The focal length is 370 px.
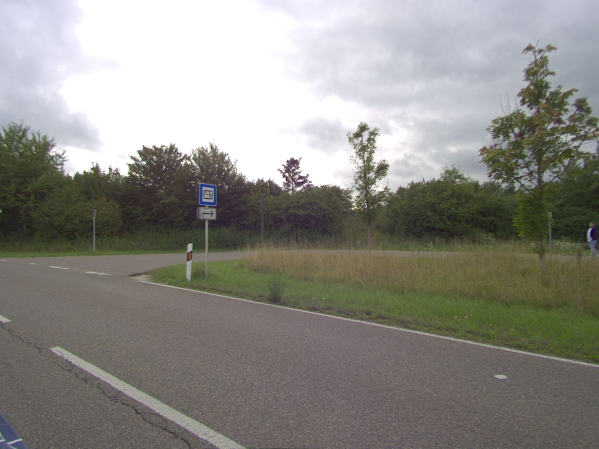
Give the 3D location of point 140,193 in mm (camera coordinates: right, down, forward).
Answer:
(-12696, -2391, 29218)

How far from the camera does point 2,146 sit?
90.1 ft

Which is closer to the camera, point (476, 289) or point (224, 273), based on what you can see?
point (476, 289)

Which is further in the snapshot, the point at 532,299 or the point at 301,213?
the point at 301,213

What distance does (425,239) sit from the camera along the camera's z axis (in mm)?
26351

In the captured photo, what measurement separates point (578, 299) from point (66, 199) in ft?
100

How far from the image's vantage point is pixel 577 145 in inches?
410

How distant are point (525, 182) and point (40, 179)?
31370mm

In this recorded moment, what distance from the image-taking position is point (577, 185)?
28695 millimetres

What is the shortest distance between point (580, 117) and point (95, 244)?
86.7 feet

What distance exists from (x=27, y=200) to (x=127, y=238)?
793cm

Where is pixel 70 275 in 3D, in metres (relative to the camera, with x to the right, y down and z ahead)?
(-7.27, 1.59, 11.48)

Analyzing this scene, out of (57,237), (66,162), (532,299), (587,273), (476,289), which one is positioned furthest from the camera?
(66,162)

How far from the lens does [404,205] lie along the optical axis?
95.2 feet

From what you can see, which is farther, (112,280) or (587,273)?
(112,280)

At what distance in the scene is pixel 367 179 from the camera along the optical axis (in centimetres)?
1524

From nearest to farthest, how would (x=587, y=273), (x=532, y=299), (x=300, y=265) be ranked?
(x=532, y=299)
(x=587, y=273)
(x=300, y=265)

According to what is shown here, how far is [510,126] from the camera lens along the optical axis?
1051 cm

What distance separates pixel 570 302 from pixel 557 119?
4.19 m

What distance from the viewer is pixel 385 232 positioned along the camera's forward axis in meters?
30.3

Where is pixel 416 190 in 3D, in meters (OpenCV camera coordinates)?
(9.52, -2.71, 31.05)

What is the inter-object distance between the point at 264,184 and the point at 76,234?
50.6 feet

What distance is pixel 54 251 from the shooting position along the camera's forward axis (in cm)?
2452
